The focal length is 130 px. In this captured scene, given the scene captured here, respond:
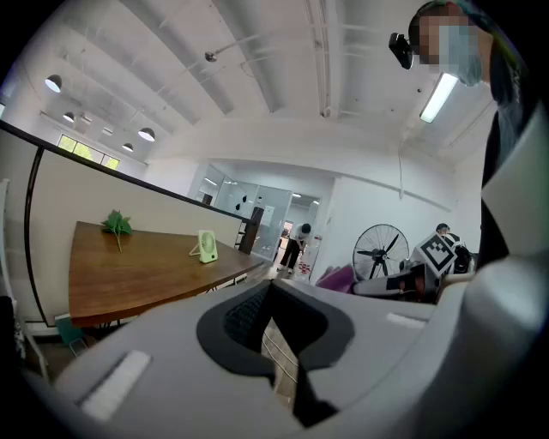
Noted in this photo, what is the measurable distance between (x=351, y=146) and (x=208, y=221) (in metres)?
2.545

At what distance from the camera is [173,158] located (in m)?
3.690

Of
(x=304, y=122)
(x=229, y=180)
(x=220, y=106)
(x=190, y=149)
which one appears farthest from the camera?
(x=229, y=180)

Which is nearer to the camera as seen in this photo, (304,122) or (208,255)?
(208,255)

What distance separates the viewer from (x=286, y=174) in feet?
13.280

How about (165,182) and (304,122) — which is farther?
(165,182)

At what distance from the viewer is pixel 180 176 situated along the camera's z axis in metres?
3.452

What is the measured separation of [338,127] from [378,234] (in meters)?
2.131

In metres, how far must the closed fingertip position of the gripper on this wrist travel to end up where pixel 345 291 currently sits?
0.157

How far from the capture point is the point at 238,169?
448.3cm

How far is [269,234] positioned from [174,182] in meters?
3.537

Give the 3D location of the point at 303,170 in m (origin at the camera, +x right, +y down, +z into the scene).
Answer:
(0.584, -0.897, 2.313)

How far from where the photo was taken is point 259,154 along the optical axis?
249.8 centimetres

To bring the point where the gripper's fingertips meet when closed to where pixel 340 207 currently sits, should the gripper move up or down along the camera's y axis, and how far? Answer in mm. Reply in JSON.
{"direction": "up", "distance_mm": 222}

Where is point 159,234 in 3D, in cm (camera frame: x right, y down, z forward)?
(-72.0, 10.7, 66.9)

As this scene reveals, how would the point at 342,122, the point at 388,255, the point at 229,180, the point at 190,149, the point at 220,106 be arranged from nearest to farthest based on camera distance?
the point at 388,255 < the point at 342,122 < the point at 220,106 < the point at 190,149 < the point at 229,180

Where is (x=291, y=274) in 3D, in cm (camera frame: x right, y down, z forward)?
(49.0, 146.5, 314.1)

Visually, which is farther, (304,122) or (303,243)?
(303,243)

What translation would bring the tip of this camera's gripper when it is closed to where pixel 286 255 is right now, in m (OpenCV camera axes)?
(0.383, 0.992, 3.419)

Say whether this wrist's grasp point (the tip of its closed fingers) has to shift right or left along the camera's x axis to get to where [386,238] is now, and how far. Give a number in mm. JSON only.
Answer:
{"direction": "right", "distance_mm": 1467}

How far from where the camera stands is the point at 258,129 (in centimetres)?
267.3

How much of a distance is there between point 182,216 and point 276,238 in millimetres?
3360

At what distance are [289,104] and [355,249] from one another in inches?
126.63

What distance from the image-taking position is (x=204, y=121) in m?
3.462

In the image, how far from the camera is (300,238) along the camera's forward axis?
3.354 metres

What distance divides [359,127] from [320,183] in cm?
197.2

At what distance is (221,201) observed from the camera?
459.3 centimetres
